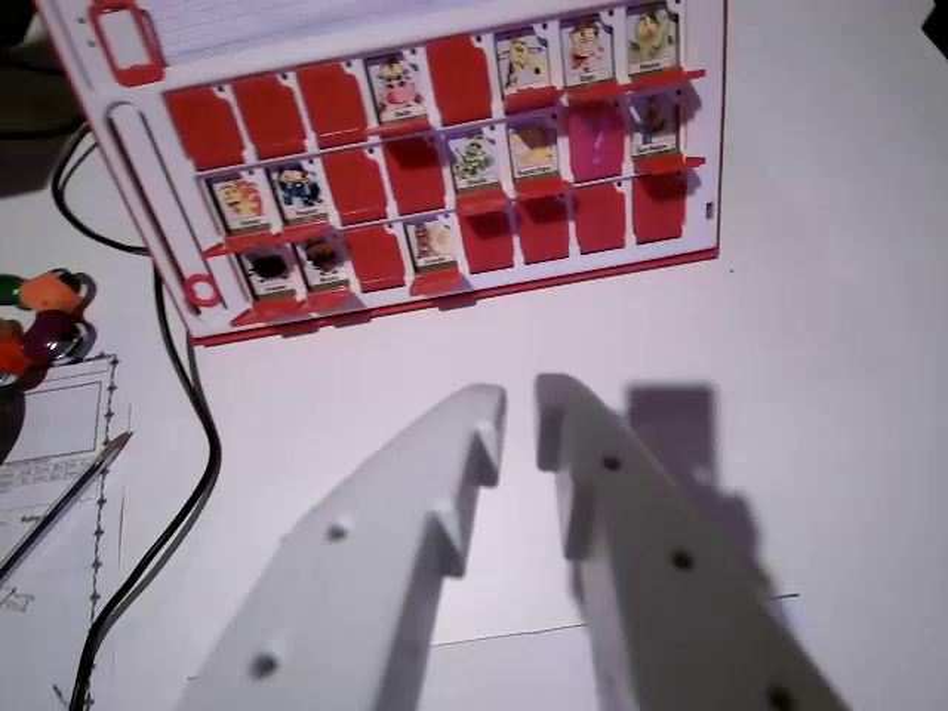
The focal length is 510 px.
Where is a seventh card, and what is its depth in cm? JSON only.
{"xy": [599, 142], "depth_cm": 26.1}
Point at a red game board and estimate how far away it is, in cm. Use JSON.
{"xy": [445, 150], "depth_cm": 26.1}
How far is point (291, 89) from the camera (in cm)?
24.4
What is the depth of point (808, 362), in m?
0.275
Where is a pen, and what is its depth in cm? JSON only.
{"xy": [65, 498], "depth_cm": 28.5}
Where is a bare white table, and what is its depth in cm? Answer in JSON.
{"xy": [830, 341], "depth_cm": 27.7}
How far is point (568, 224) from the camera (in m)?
0.279
